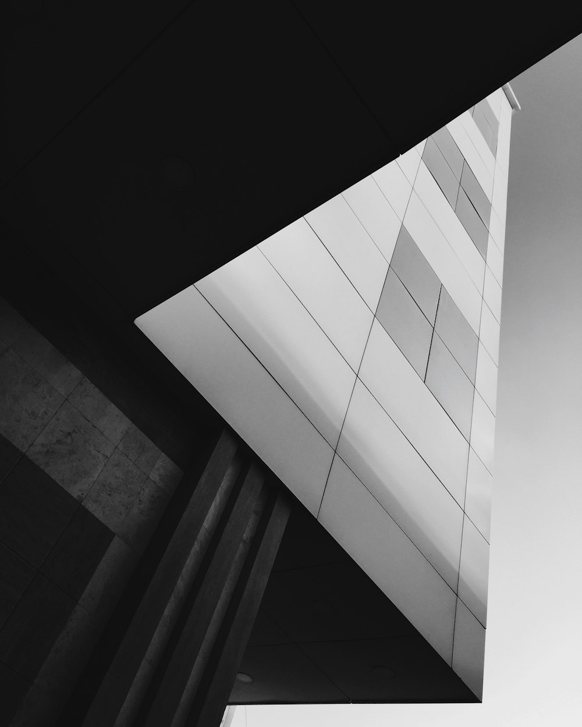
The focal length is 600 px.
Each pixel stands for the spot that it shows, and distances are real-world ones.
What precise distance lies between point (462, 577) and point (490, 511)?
242 centimetres

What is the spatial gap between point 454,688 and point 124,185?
983cm

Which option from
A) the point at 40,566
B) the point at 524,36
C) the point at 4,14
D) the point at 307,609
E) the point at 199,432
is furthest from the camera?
the point at 307,609

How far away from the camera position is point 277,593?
9.95 metres

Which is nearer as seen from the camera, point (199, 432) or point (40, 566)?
point (40, 566)

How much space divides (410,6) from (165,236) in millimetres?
3232

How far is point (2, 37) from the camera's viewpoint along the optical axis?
525 centimetres

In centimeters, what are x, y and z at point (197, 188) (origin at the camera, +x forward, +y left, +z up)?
(584, 92, 172)

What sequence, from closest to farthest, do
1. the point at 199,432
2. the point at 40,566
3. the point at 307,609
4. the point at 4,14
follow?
the point at 4,14 < the point at 40,566 < the point at 199,432 < the point at 307,609

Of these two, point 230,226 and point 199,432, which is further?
point 199,432

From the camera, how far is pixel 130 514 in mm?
7230

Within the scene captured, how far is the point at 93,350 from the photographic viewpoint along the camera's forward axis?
765cm

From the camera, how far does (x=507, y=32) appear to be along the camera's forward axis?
14.2 ft

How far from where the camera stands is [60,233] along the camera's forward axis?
22.0 ft

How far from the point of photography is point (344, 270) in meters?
11.3

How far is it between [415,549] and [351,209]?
6.66 m

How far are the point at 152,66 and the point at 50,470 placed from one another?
4385mm

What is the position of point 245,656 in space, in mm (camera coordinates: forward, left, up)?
(11523, 885, -5681)

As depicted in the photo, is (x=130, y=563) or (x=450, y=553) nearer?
(x=130, y=563)

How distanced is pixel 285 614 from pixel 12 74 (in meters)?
8.81

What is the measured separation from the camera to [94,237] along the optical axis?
6605 millimetres

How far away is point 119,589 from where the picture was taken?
6.77 meters

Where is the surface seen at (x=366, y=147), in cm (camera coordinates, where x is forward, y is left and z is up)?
(514, -66, 186)
